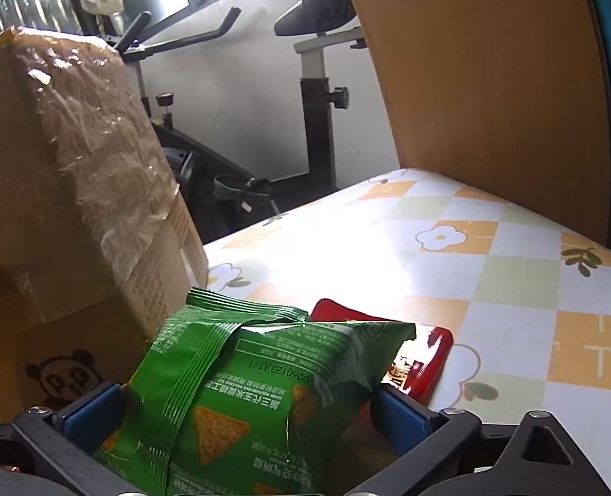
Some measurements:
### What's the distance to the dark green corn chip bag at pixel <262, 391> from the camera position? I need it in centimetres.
Around 11.3 centimetres.

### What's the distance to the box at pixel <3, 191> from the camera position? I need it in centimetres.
Around 13.3 centimetres.

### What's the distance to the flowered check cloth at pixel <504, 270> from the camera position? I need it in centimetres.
Around 24.3 centimetres.

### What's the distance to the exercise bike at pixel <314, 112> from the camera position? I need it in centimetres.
Around 89.2 centimetres.

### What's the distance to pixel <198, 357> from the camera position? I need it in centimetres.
Around 12.4 centimetres.

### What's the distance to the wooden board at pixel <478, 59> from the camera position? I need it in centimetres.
Around 41.8 centimetres.

